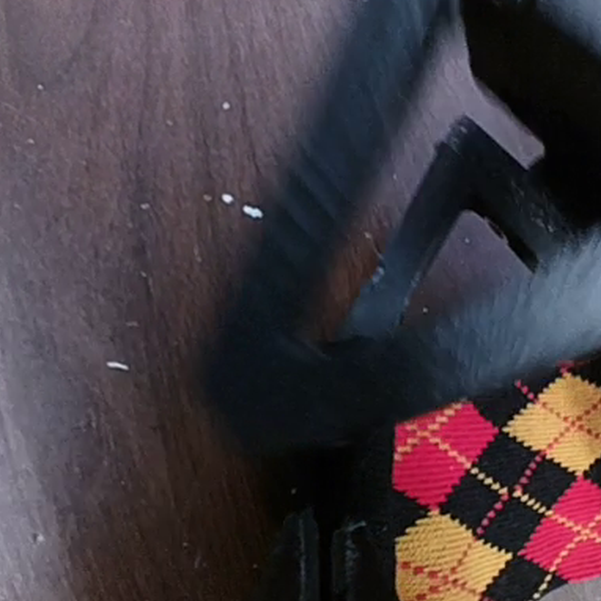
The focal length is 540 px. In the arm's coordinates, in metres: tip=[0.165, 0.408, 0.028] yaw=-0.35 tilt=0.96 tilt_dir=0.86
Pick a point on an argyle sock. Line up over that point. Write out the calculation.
Argyle sock: at (570, 477)
Where the gripper would land: (290, 530)
Offset right in the picture ≈ 0.093 m
Offset up in the picture ≈ 0.007 m
Picture right, in the arm's axes = (cos(yaw), sin(yaw)) = (cos(-0.35), sin(-0.35)) = (0.939, -0.343)
Picture up, in the arm's axes = (-sin(yaw), cos(yaw)) = (0.343, 0.939)
Move = offset right × picture right + offset up × picture up = 0.093 × (0.939, -0.343) + 0.007 × (0.343, 0.939) = (0.090, -0.025) m
Target = tip + move = (0.165, 0.408) + (0.090, -0.025) = (0.255, 0.383) m
Length of the move = √(0.090² + (-0.025)²) = 0.093 m
Lined up before the move (within 0.02 m)? 0.093 ≥ 0.02, so no
